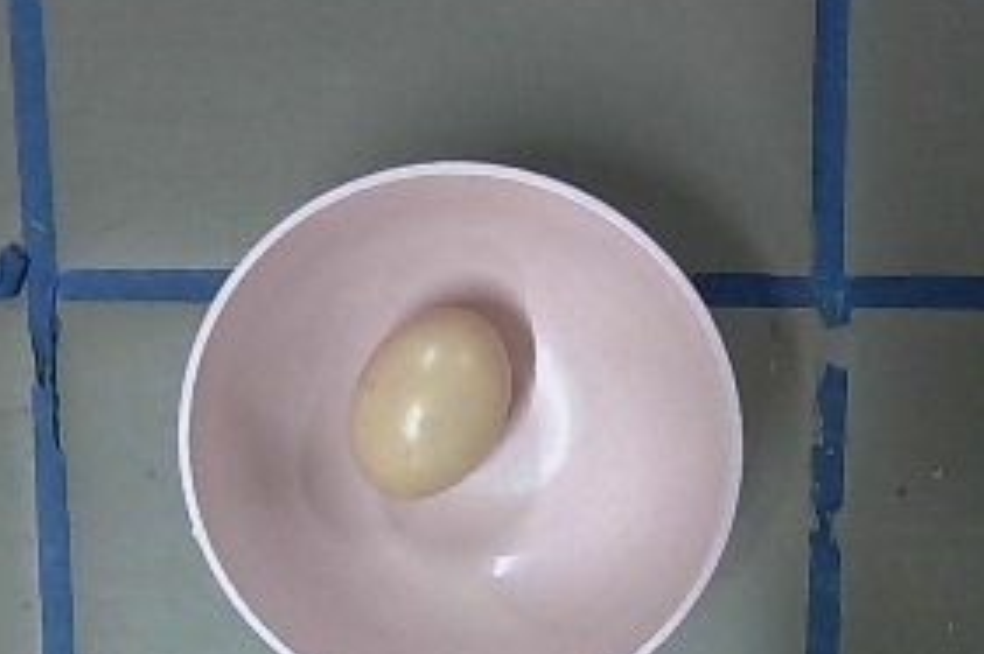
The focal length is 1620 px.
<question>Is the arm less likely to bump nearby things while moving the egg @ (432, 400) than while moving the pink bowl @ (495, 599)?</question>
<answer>yes</answer>
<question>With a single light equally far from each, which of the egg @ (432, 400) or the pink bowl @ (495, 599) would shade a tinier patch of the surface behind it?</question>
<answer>the egg</answer>
